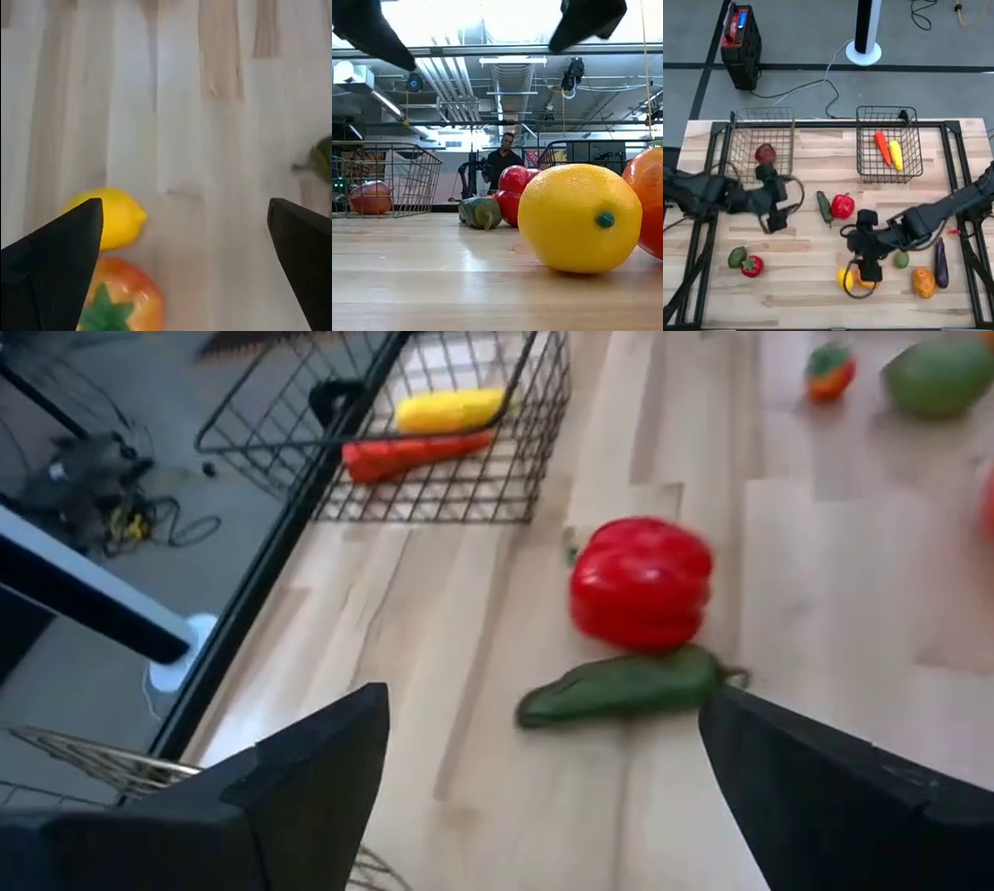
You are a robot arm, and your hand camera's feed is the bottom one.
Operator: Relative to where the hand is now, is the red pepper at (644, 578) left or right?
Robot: right
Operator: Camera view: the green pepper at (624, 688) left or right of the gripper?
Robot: right
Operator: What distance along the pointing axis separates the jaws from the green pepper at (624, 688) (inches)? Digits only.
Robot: 6
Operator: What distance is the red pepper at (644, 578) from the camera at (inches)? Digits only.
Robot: 11
